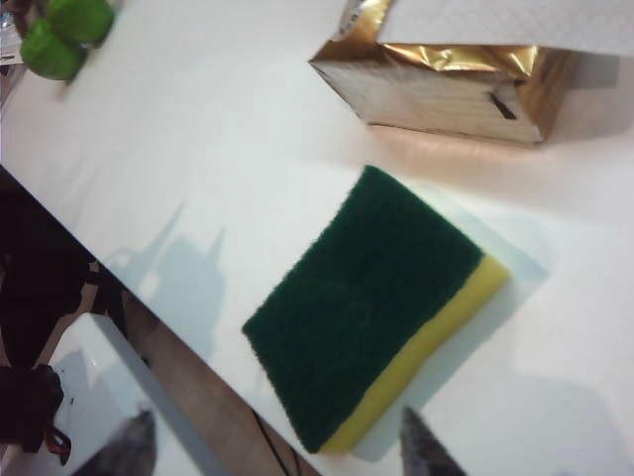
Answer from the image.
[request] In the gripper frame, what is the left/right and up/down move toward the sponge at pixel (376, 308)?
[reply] 1.1 in to the right, 1.3 in down.
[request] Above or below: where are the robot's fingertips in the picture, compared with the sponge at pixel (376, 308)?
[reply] Below.
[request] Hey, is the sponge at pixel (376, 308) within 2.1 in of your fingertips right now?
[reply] No.
